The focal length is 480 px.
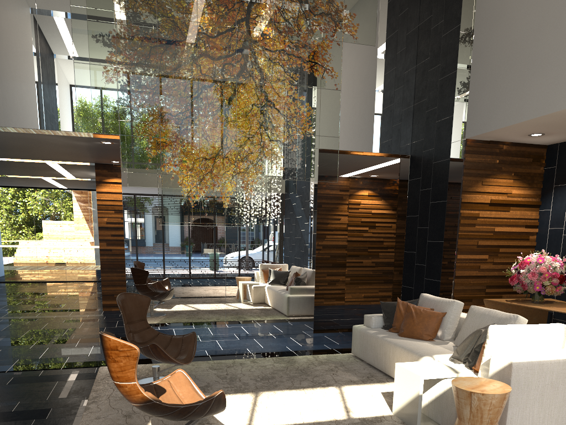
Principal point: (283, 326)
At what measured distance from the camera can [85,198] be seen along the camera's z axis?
47.9 ft

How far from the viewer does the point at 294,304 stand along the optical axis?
7.43 m

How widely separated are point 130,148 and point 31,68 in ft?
5.89

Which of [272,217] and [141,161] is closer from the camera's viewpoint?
[141,161]

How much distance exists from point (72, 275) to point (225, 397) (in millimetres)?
13458

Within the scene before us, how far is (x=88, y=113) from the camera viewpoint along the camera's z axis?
17.6 feet

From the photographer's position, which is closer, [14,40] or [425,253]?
[14,40]

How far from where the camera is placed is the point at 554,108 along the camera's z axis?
4.84m

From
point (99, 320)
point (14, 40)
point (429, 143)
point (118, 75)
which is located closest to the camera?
point (118, 75)

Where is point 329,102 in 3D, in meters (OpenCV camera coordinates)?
(0.60, -2.87, 6.08)

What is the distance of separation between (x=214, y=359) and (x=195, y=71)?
3.42 metres

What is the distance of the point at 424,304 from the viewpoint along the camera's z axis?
5.60 meters

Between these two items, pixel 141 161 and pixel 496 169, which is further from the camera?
pixel 496 169

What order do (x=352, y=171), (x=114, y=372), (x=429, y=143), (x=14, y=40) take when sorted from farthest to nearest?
1. (x=352, y=171)
2. (x=429, y=143)
3. (x=14, y=40)
4. (x=114, y=372)

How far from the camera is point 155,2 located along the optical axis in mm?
5348

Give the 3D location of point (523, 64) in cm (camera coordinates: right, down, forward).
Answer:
(263, -287, 521)

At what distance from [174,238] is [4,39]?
3.05 meters

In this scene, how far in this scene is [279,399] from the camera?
4.50m

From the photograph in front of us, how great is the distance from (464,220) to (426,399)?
334 cm

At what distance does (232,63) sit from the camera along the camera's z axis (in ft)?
18.6

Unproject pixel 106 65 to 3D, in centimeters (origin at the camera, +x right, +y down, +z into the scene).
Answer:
(-197, -292, 533)

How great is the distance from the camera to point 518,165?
6.48 m

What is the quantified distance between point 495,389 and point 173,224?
496cm
